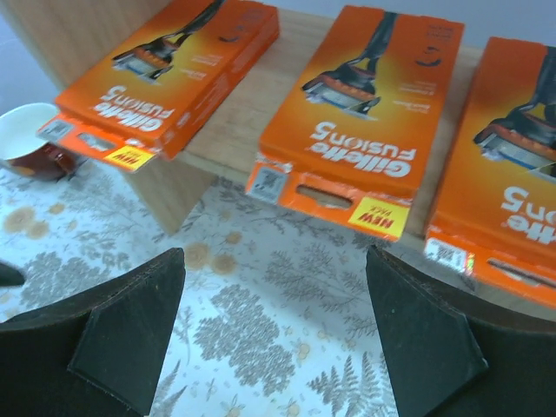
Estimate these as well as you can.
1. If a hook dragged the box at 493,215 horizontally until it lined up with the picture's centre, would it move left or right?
left
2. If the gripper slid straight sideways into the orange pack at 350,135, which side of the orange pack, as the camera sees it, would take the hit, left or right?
left
